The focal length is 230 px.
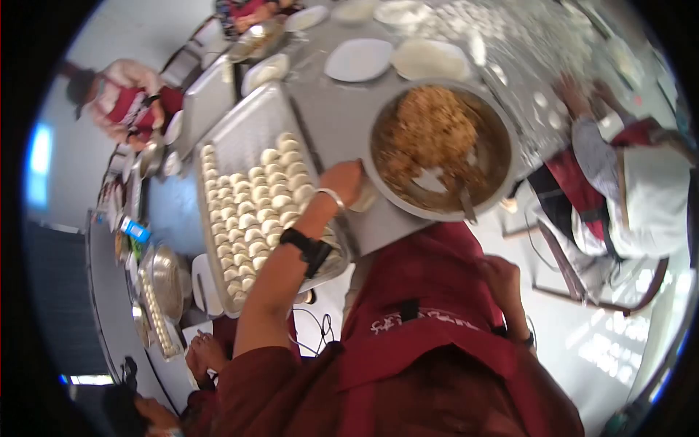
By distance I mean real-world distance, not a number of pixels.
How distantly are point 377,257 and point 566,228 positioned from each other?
54.2cm

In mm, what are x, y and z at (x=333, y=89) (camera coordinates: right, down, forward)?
(-85, -341, 521)

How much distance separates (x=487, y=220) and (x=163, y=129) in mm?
1789

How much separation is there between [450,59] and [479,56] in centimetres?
8.2

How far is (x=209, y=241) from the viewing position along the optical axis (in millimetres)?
527

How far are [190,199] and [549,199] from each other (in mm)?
1199

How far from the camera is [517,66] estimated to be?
16.57 inches

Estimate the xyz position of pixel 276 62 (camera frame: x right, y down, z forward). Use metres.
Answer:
(-0.297, -0.527, 0.578)

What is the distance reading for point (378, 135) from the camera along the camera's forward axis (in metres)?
0.412

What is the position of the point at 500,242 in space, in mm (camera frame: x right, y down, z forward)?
(662, 118, 958)

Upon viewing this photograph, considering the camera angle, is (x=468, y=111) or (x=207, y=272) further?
(x=207, y=272)

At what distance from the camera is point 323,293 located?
1150 mm

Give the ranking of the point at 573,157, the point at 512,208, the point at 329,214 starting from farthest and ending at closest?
the point at 512,208 → the point at 573,157 → the point at 329,214

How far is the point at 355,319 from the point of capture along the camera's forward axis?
45.6 cm

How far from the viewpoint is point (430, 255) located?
491mm

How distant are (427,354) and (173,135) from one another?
119.9 cm

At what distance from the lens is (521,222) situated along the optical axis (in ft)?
2.838

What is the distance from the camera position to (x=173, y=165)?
641 mm

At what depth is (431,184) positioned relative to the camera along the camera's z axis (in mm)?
436

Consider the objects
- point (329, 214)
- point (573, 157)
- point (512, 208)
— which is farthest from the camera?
point (512, 208)

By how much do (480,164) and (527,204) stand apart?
35.6cm

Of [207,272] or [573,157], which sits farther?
[207,272]

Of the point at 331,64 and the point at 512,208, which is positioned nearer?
the point at 331,64
